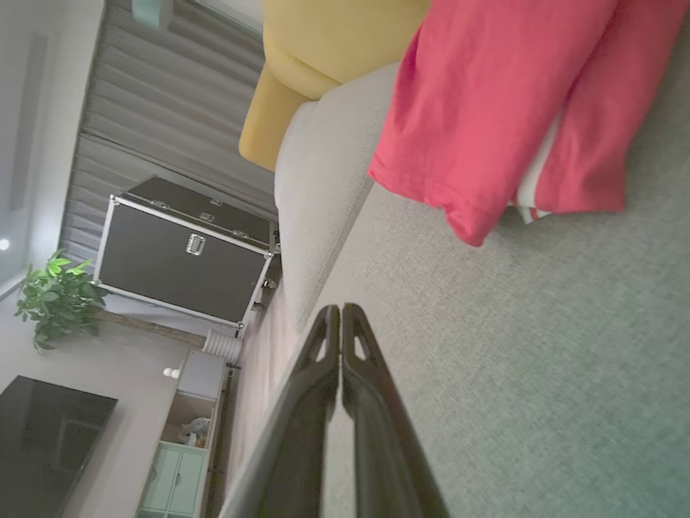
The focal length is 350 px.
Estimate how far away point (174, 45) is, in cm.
297.7
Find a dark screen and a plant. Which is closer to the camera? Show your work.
Dark screen: at (12, 453), depth: about 206.1 cm
Plant: at (55, 298), depth: about 289.2 cm
Depths: 206.1 < 289.2
Closer: dark screen
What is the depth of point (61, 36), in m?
2.786
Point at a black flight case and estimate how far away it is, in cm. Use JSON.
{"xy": [185, 251], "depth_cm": 261.9}
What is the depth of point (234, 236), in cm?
272.6
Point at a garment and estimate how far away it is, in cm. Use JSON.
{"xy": [509, 108], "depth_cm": 15.0}
